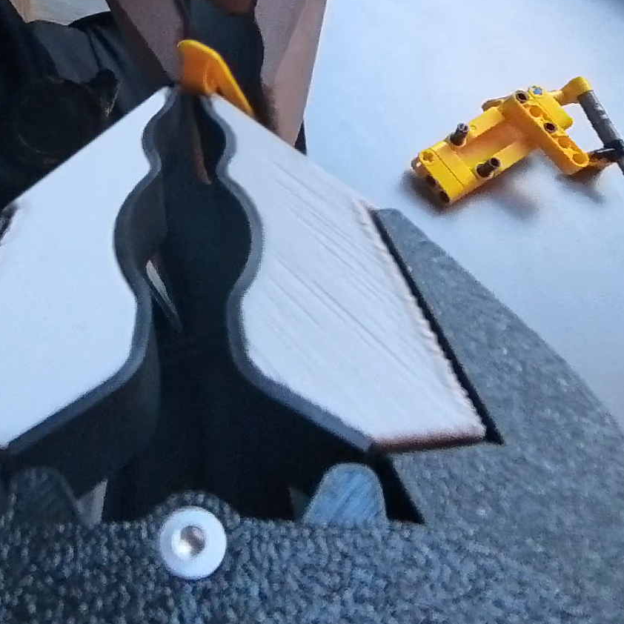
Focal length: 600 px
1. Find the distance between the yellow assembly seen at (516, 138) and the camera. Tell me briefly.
Maybe 264 millimeters.
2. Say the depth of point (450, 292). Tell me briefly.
About 90 millimeters.
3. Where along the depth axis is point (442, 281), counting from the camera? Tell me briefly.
Roughly 91 millimeters.
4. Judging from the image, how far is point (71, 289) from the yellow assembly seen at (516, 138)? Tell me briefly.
231 millimeters
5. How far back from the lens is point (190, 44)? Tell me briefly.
Estimated at 127 millimeters.
